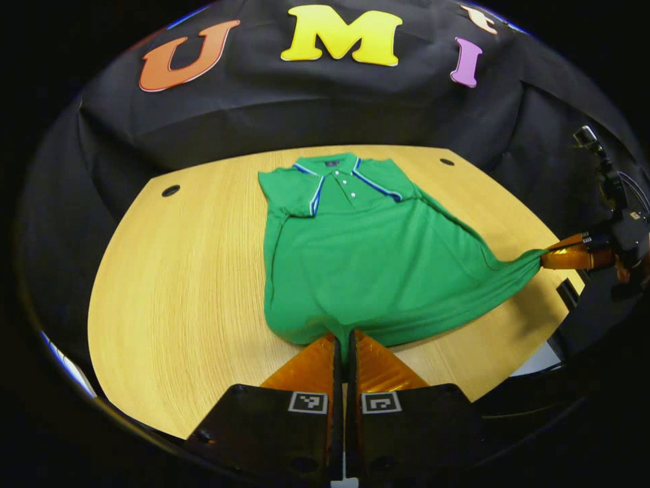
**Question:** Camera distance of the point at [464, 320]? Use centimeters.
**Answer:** It's 19.7 centimeters away.

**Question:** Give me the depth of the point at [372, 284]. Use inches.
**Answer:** About 10.0 inches.

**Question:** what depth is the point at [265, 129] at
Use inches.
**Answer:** 20.5 inches from the camera.

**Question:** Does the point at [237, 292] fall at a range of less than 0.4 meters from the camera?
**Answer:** Yes

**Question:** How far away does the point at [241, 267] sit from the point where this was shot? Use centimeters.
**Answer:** About 27.3 centimeters from the camera.

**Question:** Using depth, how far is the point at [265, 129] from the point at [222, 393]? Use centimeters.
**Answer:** Approximately 65.7 centimeters.

